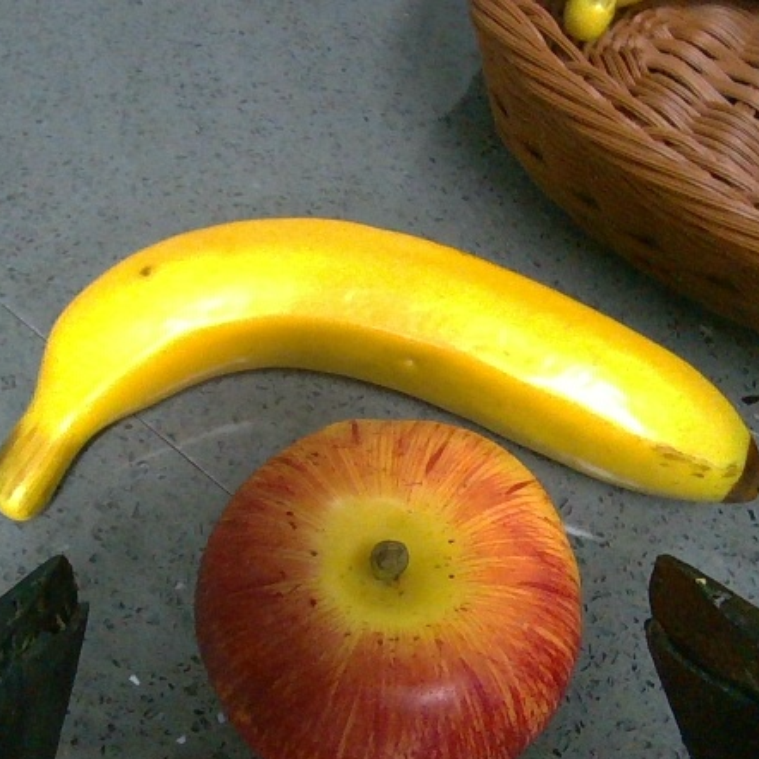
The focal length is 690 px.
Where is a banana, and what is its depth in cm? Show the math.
Position in the image: (394, 354)
Edges: (40, 373), (673, 354)
Apparent size = sqrt((673 - 40)**2 + (373 - 354)**2) = 633 px
True size ~ 16.4 cm
Depth = focal length * true size / apparent size = 690 * 16.4 / 633 = 17.9 cm
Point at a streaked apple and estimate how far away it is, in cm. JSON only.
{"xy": [387, 610], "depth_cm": 10.3}
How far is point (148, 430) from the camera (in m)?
0.199
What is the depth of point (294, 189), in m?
0.243
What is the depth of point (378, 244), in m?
0.180
